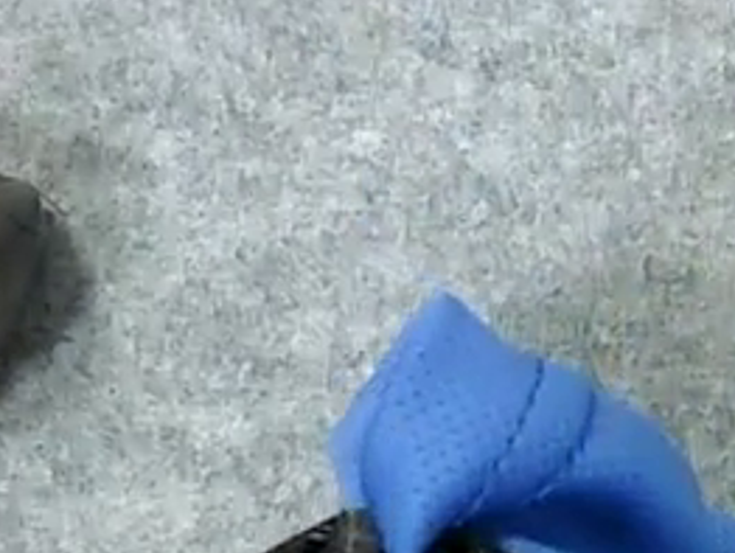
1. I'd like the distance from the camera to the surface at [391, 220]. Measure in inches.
approximately 7.5 in
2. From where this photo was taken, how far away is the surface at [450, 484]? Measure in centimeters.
approximately 13.2 cm
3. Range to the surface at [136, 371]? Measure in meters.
approximately 0.188 m
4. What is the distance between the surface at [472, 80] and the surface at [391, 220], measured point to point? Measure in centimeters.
approximately 2.5 cm
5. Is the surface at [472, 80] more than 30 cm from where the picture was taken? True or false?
false
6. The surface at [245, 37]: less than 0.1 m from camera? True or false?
false
